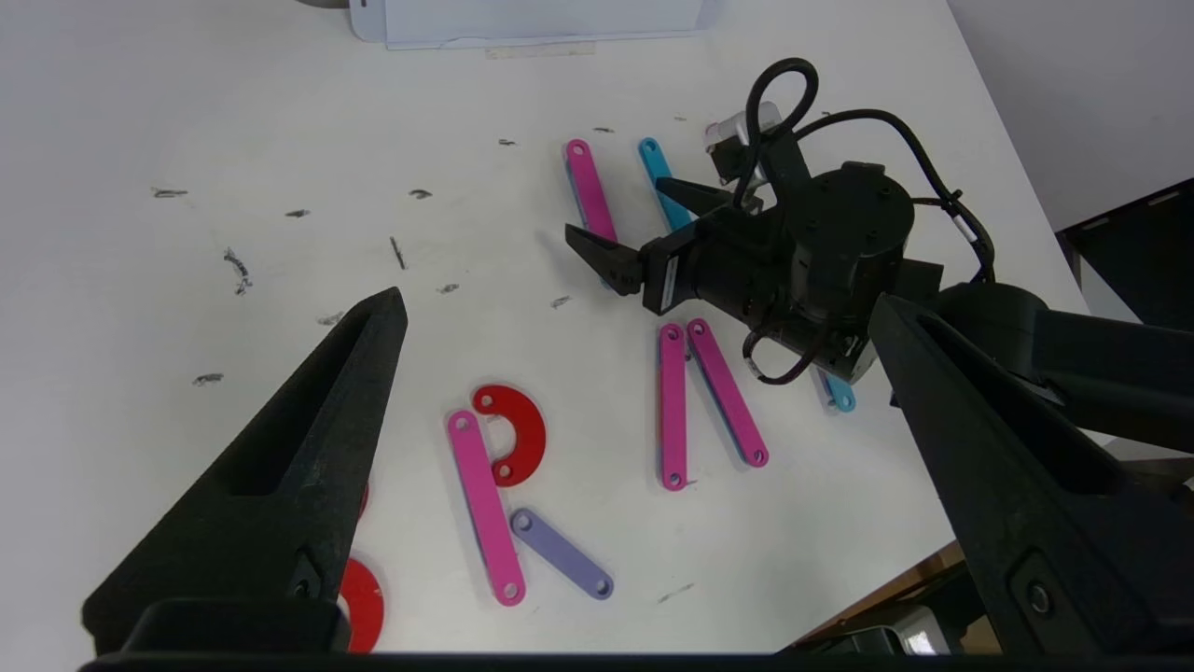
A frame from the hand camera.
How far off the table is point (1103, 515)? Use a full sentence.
Relative to the table, the height of point (1103, 515) is 14.7 inches.
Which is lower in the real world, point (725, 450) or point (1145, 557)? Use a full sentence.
Of point (725, 450) and point (1145, 557), point (725, 450) is lower.
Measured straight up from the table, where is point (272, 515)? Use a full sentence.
Point (272, 515) is 13.3 inches above the table.
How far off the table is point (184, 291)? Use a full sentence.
Relative to the table, the height of point (184, 291) is 0.0 inches.
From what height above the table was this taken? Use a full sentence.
The lens's height over the table is 16.7 inches.
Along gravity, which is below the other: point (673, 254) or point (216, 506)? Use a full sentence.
The one that's lower is point (673, 254).
